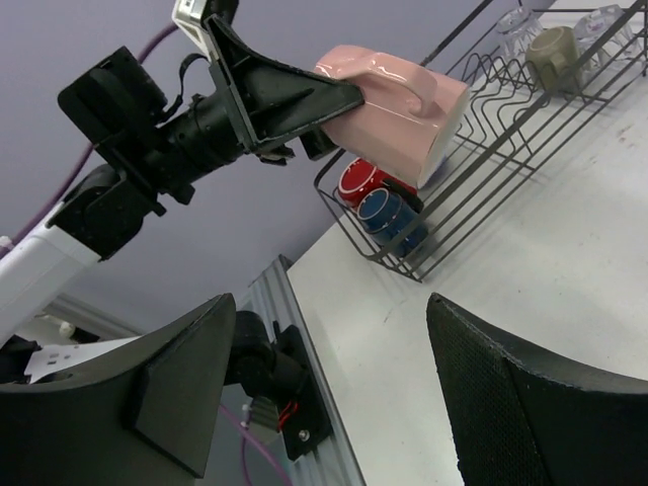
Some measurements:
Q1. How far would the fingers have to move in a straight line to touch the red mug located at [356, 182]?
[A] 0.103 m
[B] 0.825 m
[C] 0.412 m
[D] 0.206 m
A1. [C]

Q2. How far must you still advance to be level with the dark blue cup located at [390, 215]?
[A] 0.168 m
[B] 0.260 m
[C] 0.070 m
[D] 0.109 m
A2. [B]

Q3. sideways offset the dark blue cup located at [390, 215] vs gripper
[A] 0.072 m to the left
[B] 0.072 m to the right
A3. [B]

